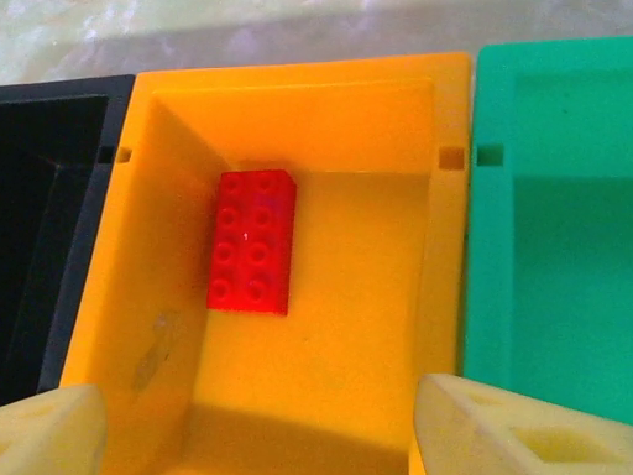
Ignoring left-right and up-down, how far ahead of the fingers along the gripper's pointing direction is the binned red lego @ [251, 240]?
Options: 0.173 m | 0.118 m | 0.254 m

0.118 m

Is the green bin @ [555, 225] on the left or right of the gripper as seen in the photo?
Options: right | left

right

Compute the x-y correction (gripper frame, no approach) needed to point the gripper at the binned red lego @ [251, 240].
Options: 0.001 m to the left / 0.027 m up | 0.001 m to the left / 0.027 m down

0.001 m to the left / 0.027 m down

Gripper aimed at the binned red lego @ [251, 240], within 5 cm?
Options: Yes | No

Yes

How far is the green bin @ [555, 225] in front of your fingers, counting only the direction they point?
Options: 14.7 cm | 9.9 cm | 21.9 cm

9.9 cm

